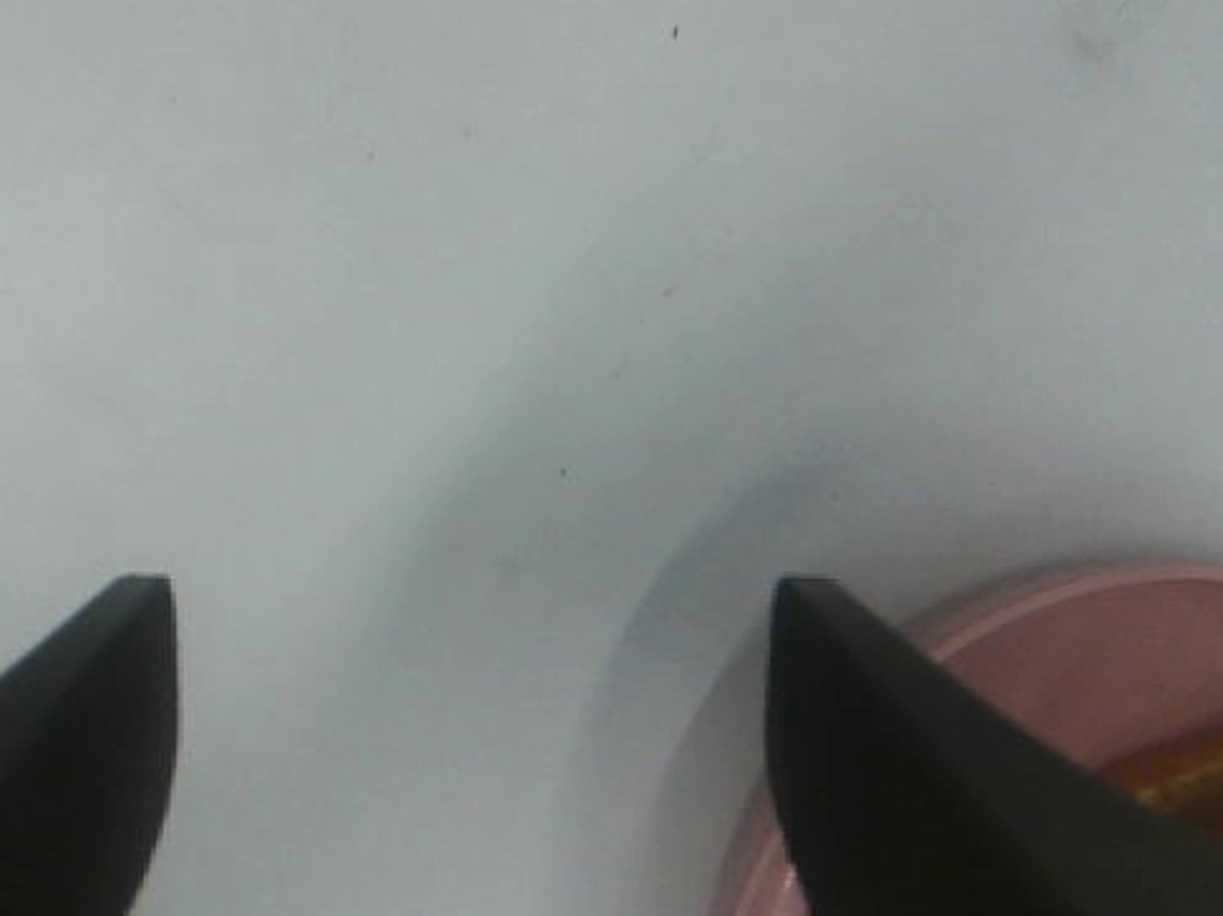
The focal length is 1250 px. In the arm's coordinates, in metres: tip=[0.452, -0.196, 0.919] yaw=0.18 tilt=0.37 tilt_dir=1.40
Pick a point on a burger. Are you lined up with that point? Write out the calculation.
Burger: at (1214, 771)
Going straight down, the gripper lands at: (364, 458)
Offset right in the image ≈ 0.190 m
Offset up in the image ≈ -0.070 m
Image right, in the arm's axes = (cos(yaw), sin(yaw)) = (cos(0.18), sin(0.18)) = (0.984, 0.179)
Image up, in the arm's axes = (-sin(yaw), cos(yaw)) = (-0.179, 0.984)
Move = offset right × image right + offset up × image up = 0.190 × (0.984, 0.179) + (-0.070) × (-0.179, 0.984) = (0.199, -0.035) m
Target = tip + move = (0.452, -0.196) + (0.199, -0.035) = (0.651, -0.231) m
Length of the move = √(0.199² + (-0.035)²) = 0.202 m
Lined up (within 0.02 m)? 0.202 ≥ 0.02, so no
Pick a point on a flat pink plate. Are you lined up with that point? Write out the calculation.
Flat pink plate: at (1045, 663)
Going straight down, the gripper lands at: (364, 458)
Offset right in the image ≈ 0.160 m
Offset up in the image ≈ -0.049 m
Image right, in the arm's axes = (cos(yaw), sin(yaw)) = (cos(0.18), sin(0.18)) = (0.984, 0.179)
Image up, in the arm's axes = (-sin(yaw), cos(yaw)) = (-0.179, 0.984)
Move = offset right × image right + offset up × image up = 0.160 × (0.984, 0.179) + (-0.049) × (-0.179, 0.984) = (0.166, -0.020) m
Target = tip + move = (0.452, -0.196) + (0.166, -0.020) = (0.618, -0.216) m
Length of the move = √(0.166² + (-0.020)²) = 0.167 m
Lined up (within 0.02 m)? 0.167 ≥ 0.02, so no
